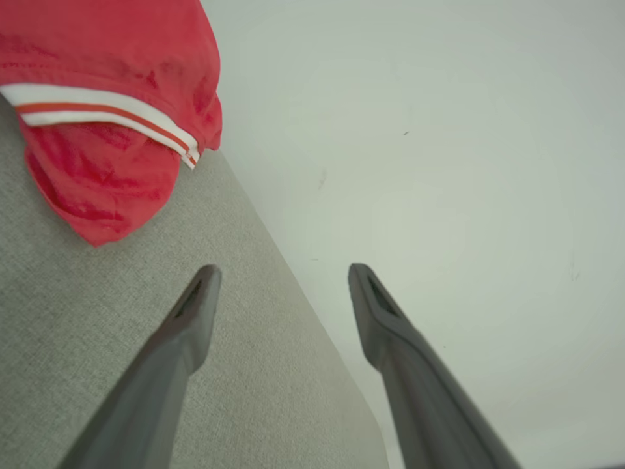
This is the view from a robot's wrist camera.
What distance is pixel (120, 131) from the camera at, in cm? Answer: 15.9
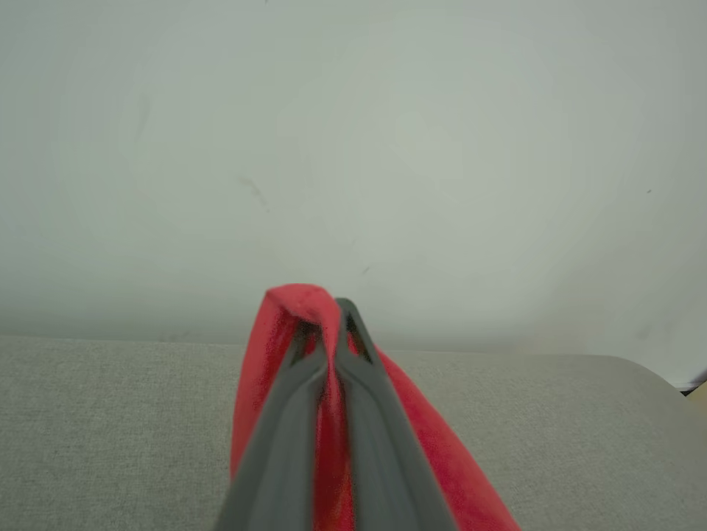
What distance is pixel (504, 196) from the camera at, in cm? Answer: 47.5
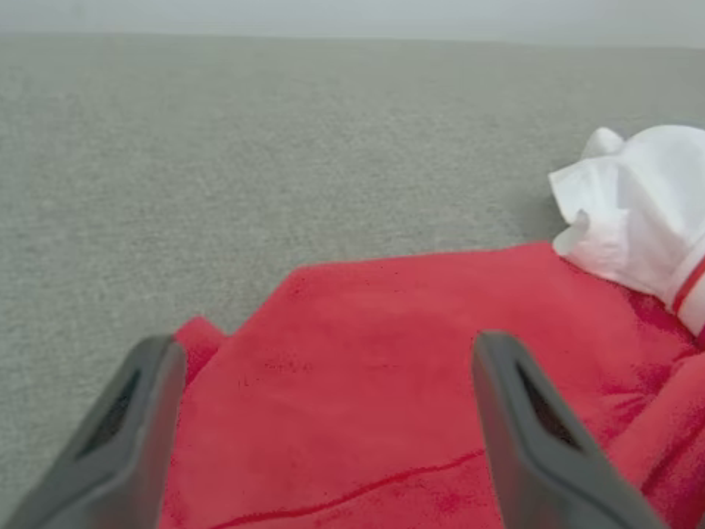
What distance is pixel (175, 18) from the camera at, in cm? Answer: 53.4
